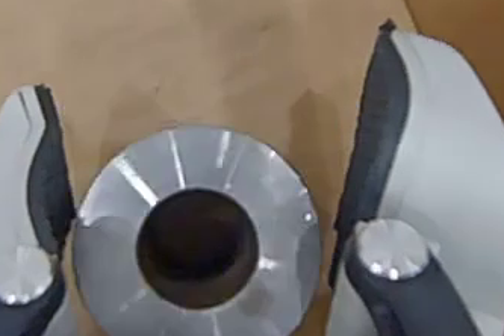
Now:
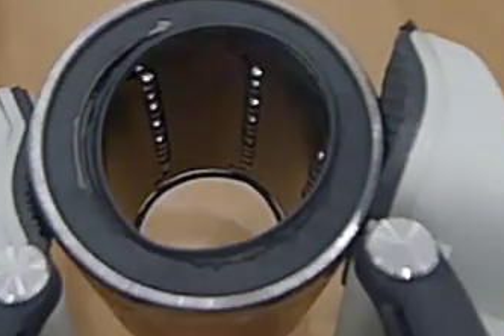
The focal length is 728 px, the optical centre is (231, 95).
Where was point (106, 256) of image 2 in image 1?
moved
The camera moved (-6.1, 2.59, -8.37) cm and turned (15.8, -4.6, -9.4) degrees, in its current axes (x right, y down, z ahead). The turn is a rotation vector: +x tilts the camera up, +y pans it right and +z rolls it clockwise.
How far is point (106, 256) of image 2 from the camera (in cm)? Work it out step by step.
Match in image 1: it moved, so can't triangulate
Depth by eye ≈ 9.8 cm
